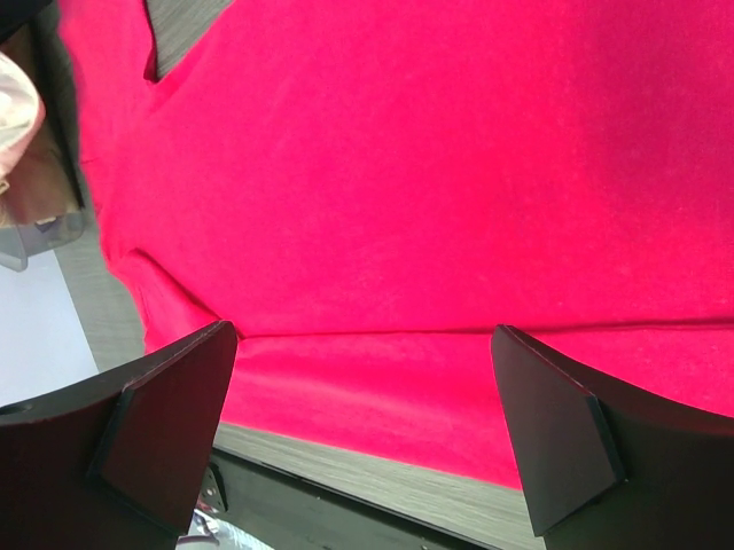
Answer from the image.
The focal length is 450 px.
measured fingertip distance to the bright crimson red cloth t-shirt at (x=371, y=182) ... 15 cm
